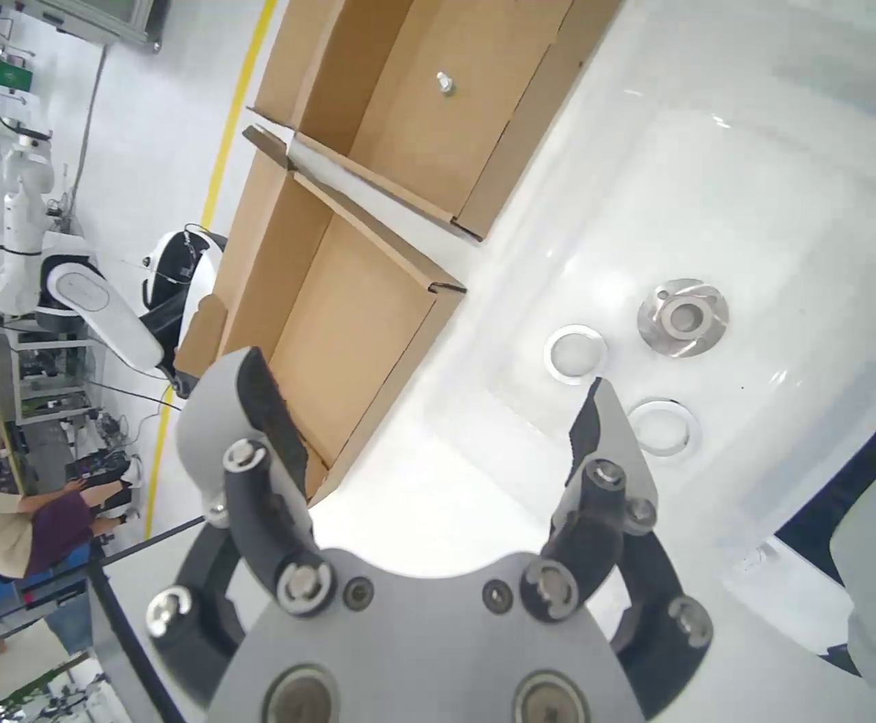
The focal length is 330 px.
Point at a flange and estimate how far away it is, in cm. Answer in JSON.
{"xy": [681, 316], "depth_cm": 21.7}
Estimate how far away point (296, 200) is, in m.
0.357
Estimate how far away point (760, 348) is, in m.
0.211
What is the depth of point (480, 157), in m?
0.295
